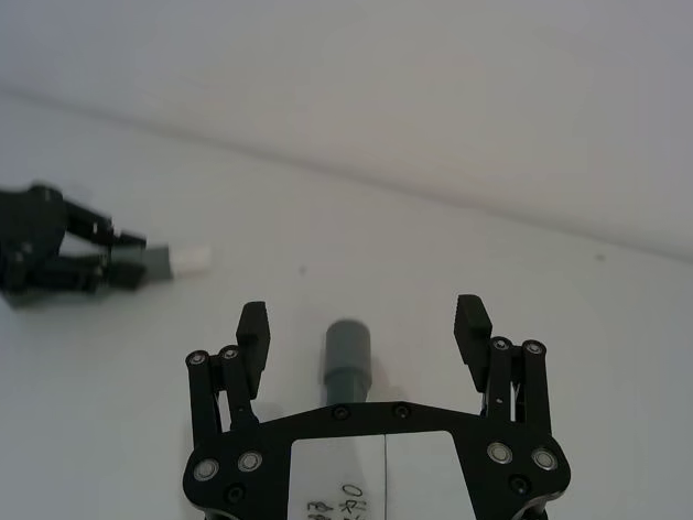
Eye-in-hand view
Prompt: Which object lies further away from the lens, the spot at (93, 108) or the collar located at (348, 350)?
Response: spot at (93, 108)

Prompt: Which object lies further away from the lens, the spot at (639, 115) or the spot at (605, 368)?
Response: spot at (639, 115)

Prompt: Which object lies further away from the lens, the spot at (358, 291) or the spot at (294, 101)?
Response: spot at (294, 101)

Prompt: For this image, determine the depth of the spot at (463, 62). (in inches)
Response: 12.9

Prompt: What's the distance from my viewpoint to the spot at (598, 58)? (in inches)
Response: 12.0

